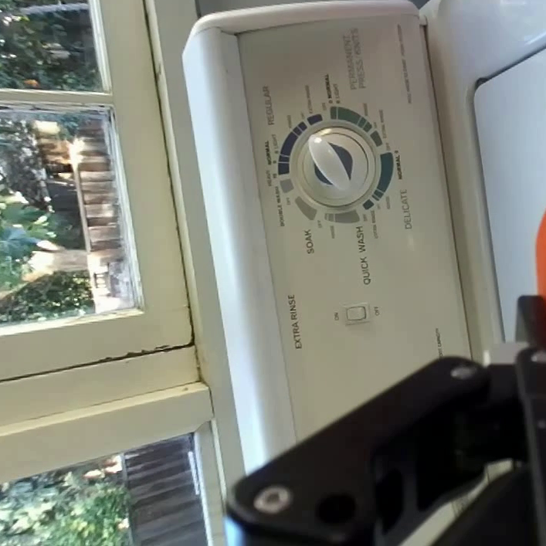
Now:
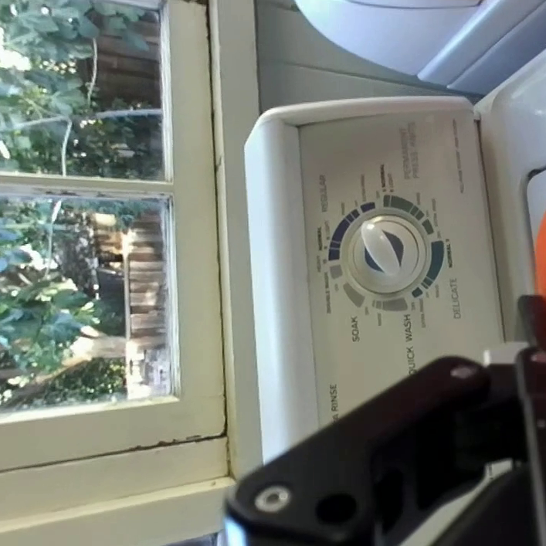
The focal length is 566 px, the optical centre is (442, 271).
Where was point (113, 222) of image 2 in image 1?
[57, 129]
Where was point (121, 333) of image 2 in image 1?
[81, 246]
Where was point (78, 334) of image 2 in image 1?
[35, 249]
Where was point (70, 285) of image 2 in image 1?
[19, 198]
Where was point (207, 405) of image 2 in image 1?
[172, 316]
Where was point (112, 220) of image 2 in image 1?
[55, 128]
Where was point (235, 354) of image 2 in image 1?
[195, 267]
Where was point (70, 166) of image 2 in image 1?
[0, 69]
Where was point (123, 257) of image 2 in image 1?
[72, 167]
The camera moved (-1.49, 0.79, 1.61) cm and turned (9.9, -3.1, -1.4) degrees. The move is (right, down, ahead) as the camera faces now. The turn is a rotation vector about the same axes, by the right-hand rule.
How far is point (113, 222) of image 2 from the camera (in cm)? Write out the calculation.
Match in image 1: (57, 129)
Lens distortion: small
Corrected for the turn = (57, 129) rotated by (-9.9, 3.1, 1.4) degrees = (112, 224)
Shift in y = 224 − 222 = 2 px, too small to triangulate
Depth by eye ≈ 65.4 cm
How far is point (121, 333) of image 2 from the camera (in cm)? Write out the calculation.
Match in image 1: (81, 246)
Lens distortion: small
Corrected for the turn = (81, 246) rotated by (-9.9, 3.1, 1.4) degrees = (120, 335)
Shift in y = 335 − 333 = 2 px, too small to triangulate
Depth by eye ≈ 62.7 cm
